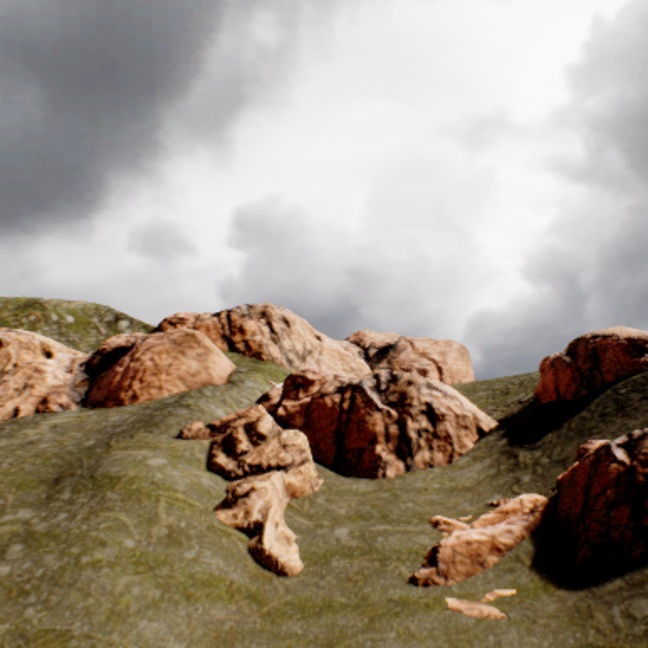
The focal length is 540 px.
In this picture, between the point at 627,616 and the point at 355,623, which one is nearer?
the point at 627,616

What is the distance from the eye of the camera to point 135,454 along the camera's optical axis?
23.8 metres

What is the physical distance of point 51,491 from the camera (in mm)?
21271

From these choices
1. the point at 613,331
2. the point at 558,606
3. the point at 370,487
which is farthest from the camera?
the point at 613,331

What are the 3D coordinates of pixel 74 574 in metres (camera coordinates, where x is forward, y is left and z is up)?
(16.45, 7.15, -7.34)

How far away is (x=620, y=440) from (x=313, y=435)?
16.7m

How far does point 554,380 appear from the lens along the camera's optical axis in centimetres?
2928

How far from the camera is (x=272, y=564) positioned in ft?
58.6

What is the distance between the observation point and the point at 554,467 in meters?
21.7

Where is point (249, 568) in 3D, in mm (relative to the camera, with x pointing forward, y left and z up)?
(17572, 2301, -7867)

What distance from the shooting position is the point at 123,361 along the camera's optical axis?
125 ft

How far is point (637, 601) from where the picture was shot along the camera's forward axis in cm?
1208

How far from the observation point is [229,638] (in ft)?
47.2

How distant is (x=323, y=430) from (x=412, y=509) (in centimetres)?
861

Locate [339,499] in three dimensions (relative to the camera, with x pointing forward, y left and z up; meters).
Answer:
(23.96, -0.82, -7.85)

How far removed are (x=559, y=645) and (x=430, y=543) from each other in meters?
7.09

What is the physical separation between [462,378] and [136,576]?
167 feet

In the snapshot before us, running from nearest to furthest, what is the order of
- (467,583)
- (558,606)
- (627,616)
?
(627,616) < (558,606) < (467,583)

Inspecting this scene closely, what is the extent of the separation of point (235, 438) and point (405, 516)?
8.21m

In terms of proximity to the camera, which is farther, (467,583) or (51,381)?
(51,381)

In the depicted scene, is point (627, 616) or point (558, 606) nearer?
point (627, 616)

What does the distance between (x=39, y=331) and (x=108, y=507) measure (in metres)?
45.0

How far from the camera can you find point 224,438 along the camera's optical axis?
25582 mm
